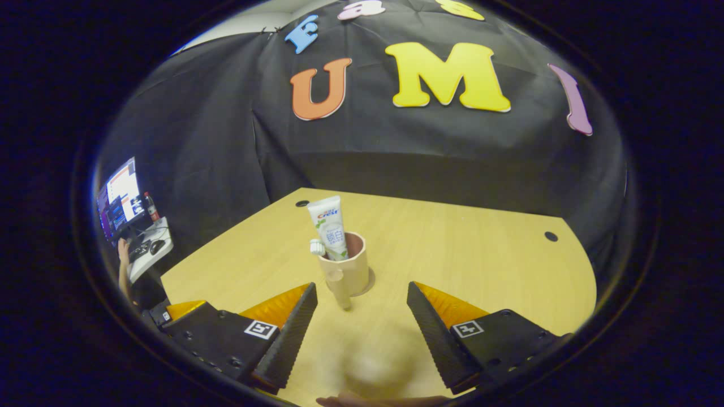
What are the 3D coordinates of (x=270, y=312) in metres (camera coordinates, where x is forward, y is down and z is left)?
(0.082, 0.072, 0.057)

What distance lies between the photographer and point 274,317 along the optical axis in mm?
78

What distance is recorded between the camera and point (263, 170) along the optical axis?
2.847ft

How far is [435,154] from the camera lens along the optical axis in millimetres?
484

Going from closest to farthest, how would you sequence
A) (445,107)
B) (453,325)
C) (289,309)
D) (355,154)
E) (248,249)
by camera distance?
(453,325), (289,309), (445,107), (248,249), (355,154)

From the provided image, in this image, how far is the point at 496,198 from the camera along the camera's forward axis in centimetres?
46.3

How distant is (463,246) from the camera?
1.363ft

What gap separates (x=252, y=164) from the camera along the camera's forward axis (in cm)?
82.0

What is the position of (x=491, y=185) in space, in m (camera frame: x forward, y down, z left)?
(0.446, -0.078, -0.383)

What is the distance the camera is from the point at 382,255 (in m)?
0.44

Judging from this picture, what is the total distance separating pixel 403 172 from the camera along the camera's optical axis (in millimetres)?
573

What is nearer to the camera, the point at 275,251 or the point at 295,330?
the point at 295,330

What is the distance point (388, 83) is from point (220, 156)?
83.0 cm

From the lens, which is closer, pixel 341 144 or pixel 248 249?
pixel 248 249

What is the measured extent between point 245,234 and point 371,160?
1.836ft

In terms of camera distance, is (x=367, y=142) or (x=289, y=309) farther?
(x=367, y=142)

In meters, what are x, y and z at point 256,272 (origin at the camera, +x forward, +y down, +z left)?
(0.392, 0.193, 0.285)

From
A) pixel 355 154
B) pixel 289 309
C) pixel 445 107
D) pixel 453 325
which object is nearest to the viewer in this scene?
pixel 453 325

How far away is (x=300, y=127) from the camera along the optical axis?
2.189ft

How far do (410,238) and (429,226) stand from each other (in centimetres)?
8.5

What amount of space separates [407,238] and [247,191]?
33.08 inches

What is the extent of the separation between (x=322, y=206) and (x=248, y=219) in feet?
2.07

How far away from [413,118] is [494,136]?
0.25 m
